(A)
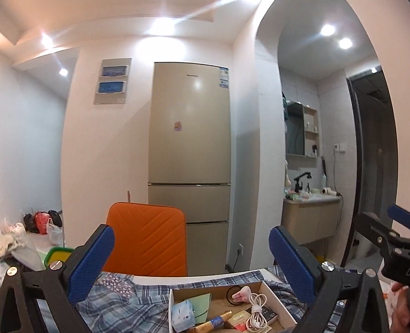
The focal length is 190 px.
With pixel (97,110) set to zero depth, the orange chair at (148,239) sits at -77.1 cm.
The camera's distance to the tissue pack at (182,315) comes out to 26.5 cm.
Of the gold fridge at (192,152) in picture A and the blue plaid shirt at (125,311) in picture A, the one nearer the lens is the blue plaid shirt.
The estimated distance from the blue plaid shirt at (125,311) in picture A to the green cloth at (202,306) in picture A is 16.6 cm.
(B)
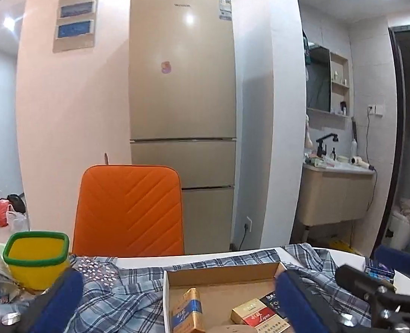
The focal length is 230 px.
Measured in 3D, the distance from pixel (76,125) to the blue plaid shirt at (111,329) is 146.5 cm.
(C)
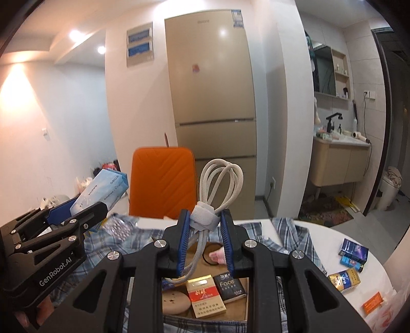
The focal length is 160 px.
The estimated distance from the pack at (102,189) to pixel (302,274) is 19.1 cm.
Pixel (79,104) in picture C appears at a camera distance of 199.1 cm.
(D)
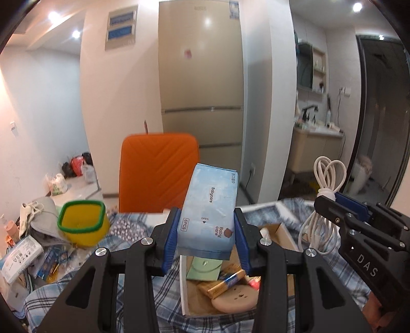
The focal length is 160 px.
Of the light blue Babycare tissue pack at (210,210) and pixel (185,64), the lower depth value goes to the light blue Babycare tissue pack at (210,210).
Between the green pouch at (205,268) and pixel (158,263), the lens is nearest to pixel (158,263).
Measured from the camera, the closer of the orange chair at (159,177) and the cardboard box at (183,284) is the cardboard box.
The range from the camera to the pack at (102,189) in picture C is 15.2 cm.
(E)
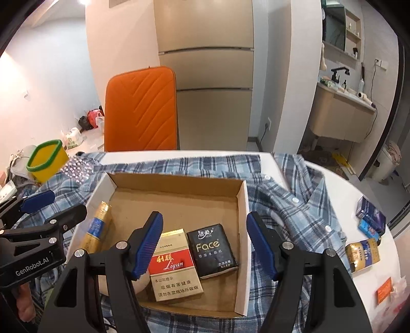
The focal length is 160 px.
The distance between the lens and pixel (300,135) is 102.8 cm.
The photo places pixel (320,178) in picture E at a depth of 24.2 cm.
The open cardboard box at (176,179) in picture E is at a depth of 23.8 cm.
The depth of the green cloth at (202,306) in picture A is 30.8 cm.
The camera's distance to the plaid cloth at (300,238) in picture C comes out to 32.5 cm.
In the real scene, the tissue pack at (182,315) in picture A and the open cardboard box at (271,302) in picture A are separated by 21.4 cm, point to point.
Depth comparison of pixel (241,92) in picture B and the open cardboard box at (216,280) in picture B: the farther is pixel (241,92) in picture B.
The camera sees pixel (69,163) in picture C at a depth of 194.8 cm.
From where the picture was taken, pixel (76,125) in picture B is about 139.9 cm away.
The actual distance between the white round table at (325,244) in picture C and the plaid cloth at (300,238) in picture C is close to 9.0 cm.
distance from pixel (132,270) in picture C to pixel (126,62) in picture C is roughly 182.5 cm
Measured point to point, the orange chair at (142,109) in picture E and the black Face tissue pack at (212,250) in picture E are 49.6 cm apart.
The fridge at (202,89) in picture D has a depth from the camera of 84.1 cm.
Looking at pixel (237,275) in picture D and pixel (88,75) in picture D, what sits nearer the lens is pixel (237,275) in picture D.
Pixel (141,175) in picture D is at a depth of 61.7 cm.
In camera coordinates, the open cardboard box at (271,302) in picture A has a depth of 32.6 cm.
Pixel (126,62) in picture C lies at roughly 119.3 cm from the camera.
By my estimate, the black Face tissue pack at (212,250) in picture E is 17.3 cm from the camera.
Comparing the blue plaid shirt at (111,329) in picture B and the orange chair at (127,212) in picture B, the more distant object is the orange chair.
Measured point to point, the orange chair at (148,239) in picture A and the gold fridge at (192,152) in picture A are 60.0 cm apart.
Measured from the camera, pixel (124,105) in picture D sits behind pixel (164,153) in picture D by 64.9 cm.
